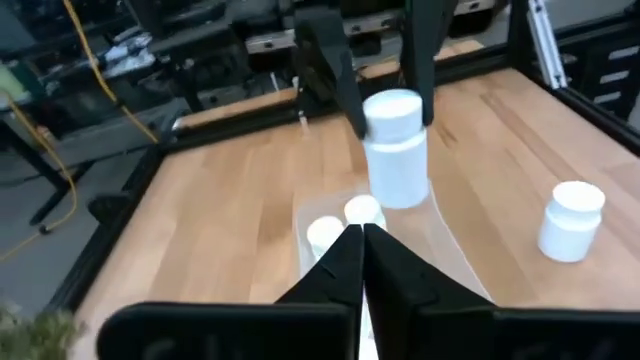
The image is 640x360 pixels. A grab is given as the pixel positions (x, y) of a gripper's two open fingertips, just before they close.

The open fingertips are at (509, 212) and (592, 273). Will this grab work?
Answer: No

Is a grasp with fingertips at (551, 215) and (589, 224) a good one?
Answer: No

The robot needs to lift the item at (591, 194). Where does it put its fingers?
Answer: [[532, 209], [613, 231]]

